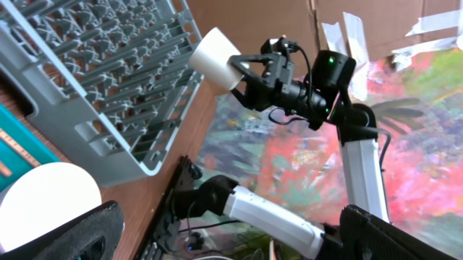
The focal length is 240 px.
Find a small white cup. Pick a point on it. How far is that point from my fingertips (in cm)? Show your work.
Where the fingertips would meet: pixel (229, 213), depth: about 9.5 cm
Small white cup: pixel (215, 49), depth: about 35.6 cm
Ahead = object depth - fingertip depth = 35.6 - 9.5 = 26.1 cm
Right of the fingertips: about -2.4 cm
Down from the fingertips: about -15.7 cm
Straight-line distance = sqrt(ahead^2 + right^2 + down^2) = sqrt(26.1^2 + (-2.4)^2 + (-15.7)^2) = 30.6 cm
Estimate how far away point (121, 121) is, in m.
0.455
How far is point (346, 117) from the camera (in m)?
0.397
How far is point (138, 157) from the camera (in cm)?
44.1
